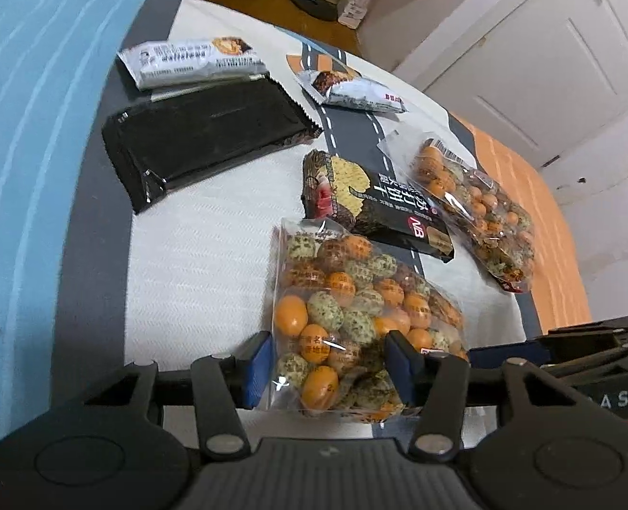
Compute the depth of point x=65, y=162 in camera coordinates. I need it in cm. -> 14.7 cm
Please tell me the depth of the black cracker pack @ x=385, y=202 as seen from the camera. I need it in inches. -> 9.0 in
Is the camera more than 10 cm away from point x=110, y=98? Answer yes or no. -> Yes
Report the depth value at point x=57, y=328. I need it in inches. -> 4.7 in
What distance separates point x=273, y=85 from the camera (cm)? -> 22.2 cm
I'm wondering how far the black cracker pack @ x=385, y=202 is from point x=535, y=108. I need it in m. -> 1.377 m
